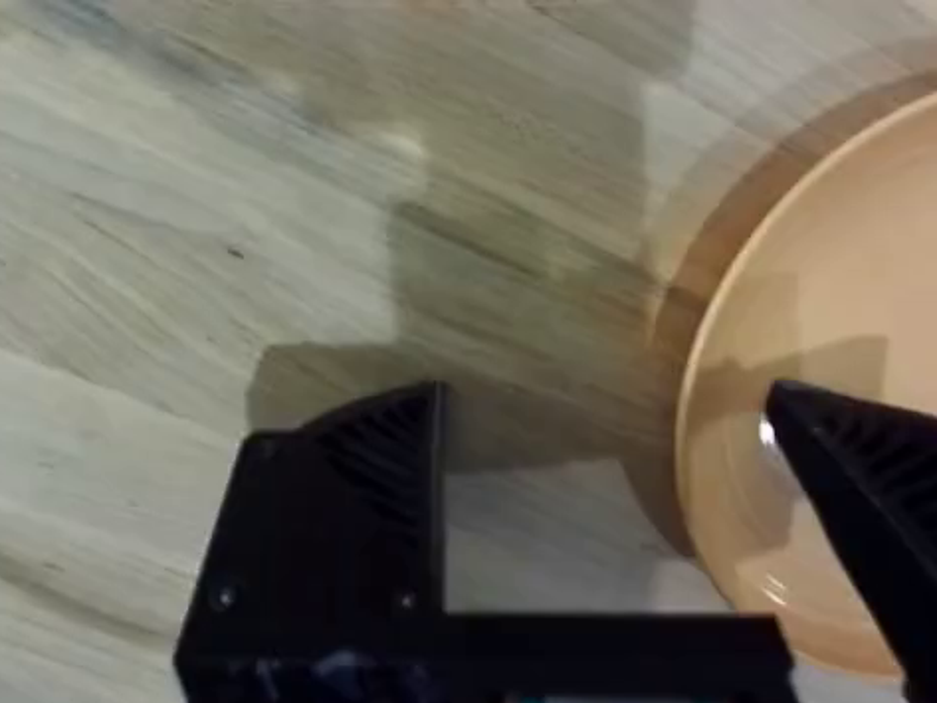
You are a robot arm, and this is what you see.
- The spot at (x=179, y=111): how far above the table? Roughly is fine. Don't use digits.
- zero centimetres
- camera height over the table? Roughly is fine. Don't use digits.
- twenty centimetres
